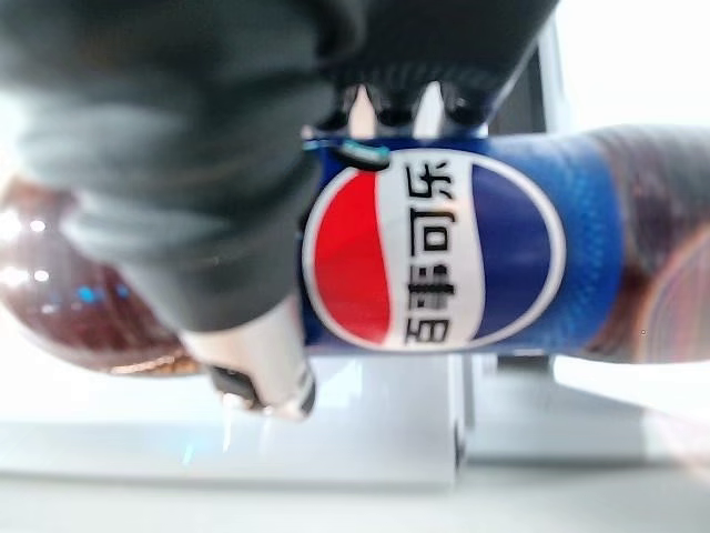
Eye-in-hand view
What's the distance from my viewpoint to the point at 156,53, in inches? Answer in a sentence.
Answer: The depth of the point at 156,53 is 1.6 inches.
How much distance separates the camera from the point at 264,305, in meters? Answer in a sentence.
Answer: The distance between the lens and the point at 264,305 is 0.078 meters.
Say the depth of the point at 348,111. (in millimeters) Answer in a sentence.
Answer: From where the picture was taken, the point at 348,111 is about 117 millimeters away.
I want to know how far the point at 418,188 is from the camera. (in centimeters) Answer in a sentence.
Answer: The z-distance from the camera to the point at 418,188 is 10.3 centimeters.
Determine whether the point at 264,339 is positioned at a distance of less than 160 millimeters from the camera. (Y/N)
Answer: Y
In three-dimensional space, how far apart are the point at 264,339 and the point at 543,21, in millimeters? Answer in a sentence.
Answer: The point at 264,339 and the point at 543,21 are 85 millimeters apart.
